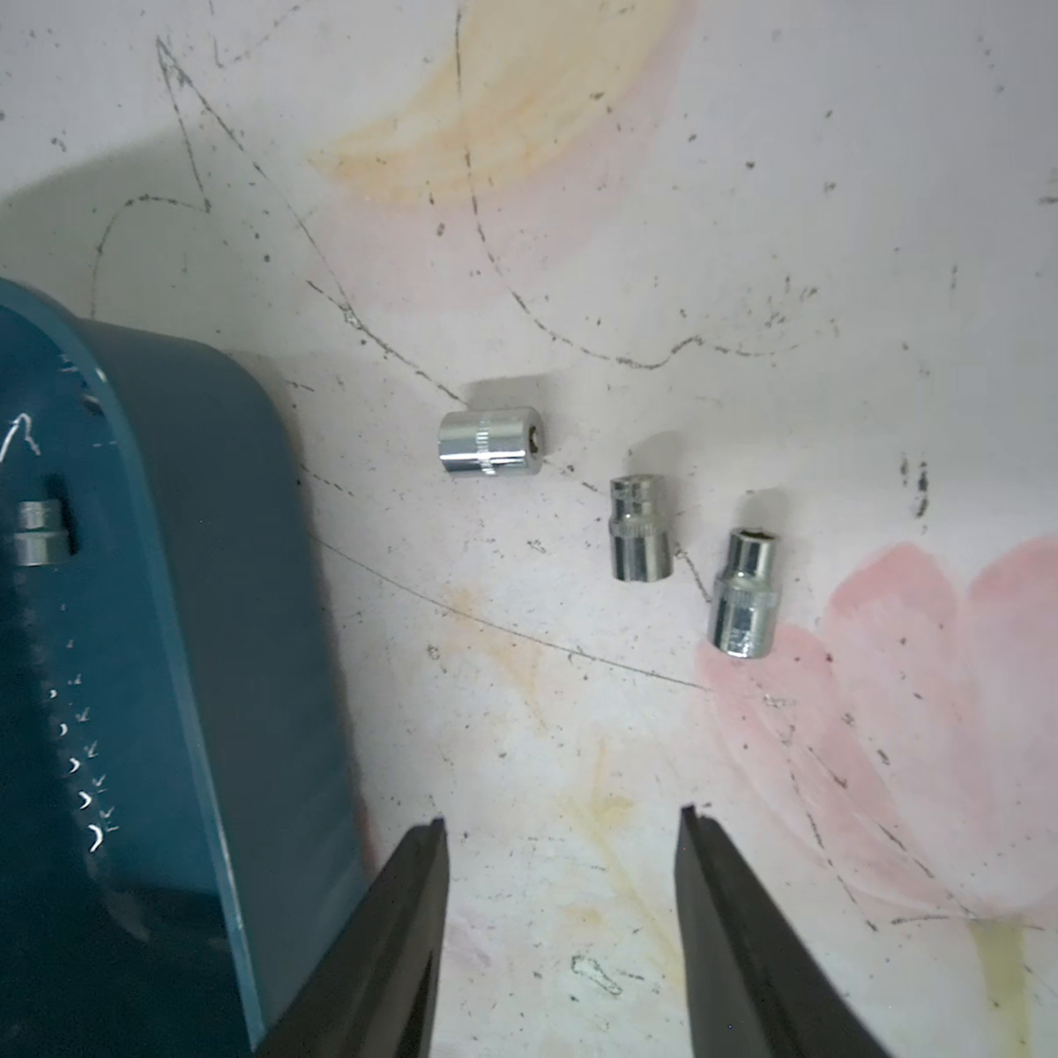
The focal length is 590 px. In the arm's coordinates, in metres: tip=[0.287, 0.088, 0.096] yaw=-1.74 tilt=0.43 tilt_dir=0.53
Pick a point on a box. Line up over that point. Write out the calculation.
Box: pixel (229, 549)
Spot straight below the gripper: (638, 660)
Gap right in the picture ≈ -0.101 m
Gap up in the picture ≈ 0.034 m
Picture right, in the arm's axes = (cos(yaw), sin(yaw)) = (cos(-1.74), sin(-1.74)) = (-0.168, -0.986)
Picture up, in the arm's axes = (-sin(yaw), cos(yaw)) = (0.986, -0.168)
Move = gap right × picture right + gap up × picture up = -0.101 × (-0.168, -0.986) + 0.034 × (0.986, -0.168) = (0.050, 0.094) m
Target = tip + move = (0.287, 0.088) + (0.050, 0.094) = (0.337, 0.182) m
Distance to move = √(0.050² + 0.094²) = 0.106 m
Lined up already (within 0.02 m)? 0.106 ≥ 0.02, so no
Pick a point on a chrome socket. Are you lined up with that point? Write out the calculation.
Chrome socket: pixel (40, 534)
Spot straight below the gripper: (638, 660)
Gap right in the picture ≈ -0.231 m
Gap up in the picture ≈ 0.024 m
Picture right, in the arm's axes = (cos(yaw), sin(yaw)) = (cos(-1.74), sin(-1.74)) = (-0.168, -0.986)
Picture up, in the arm's axes = (-sin(yaw), cos(yaw)) = (0.986, -0.168)
Move = gap right × picture right + gap up × picture up = -0.231 × (-0.168, -0.986) + 0.024 × (0.986, -0.168) = (0.062, 0.224) m
Target = tip + move = (0.287, 0.088) + (0.062, 0.224) = (0.349, 0.312) m
Distance to move = √(0.062² + 0.224²) = 0.232 m
Lined up (within 0.02 m)? 0.232 ≥ 0.02, so no
